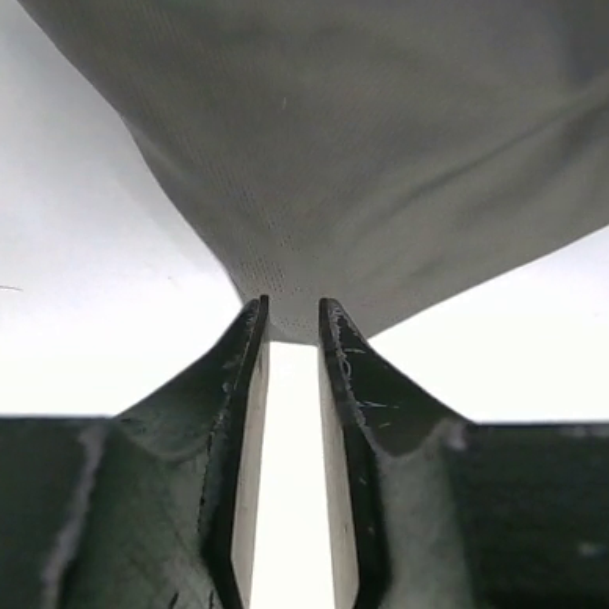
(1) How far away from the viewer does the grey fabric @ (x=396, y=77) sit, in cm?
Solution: 15.9 cm
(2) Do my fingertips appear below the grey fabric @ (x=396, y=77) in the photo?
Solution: yes
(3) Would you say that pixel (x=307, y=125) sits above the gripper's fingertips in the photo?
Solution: yes
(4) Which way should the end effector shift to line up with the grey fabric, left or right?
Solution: right
